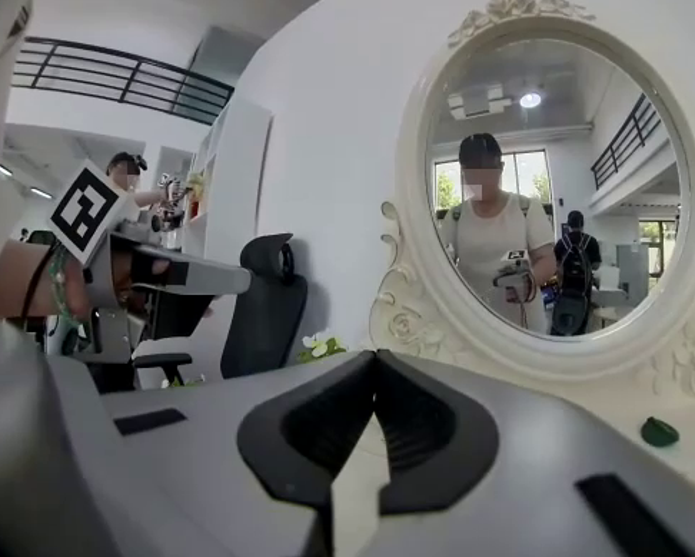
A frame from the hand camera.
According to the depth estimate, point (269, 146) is one hundred three centimetres from the camera.
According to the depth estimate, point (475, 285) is thirty-one centimetres from the camera.
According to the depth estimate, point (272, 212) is ninety-five centimetres from the camera.
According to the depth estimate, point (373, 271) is fifty-four centimetres from the camera.
